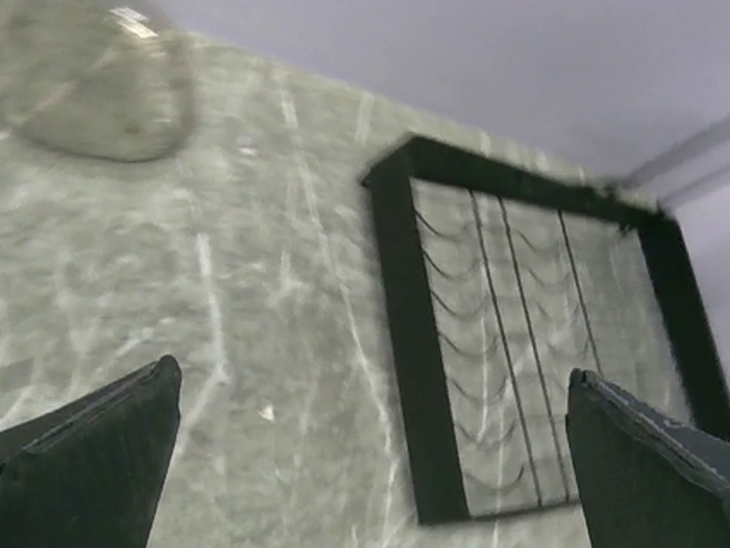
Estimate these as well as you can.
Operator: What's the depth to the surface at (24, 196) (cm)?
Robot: 39.7 cm
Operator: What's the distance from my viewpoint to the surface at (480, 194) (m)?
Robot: 0.616 m
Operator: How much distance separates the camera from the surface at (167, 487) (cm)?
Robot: 38.2 cm
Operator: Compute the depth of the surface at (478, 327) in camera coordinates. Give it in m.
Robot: 0.557 m
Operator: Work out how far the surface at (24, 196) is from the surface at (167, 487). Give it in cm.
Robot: 18.7 cm
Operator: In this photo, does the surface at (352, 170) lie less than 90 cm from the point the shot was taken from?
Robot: yes
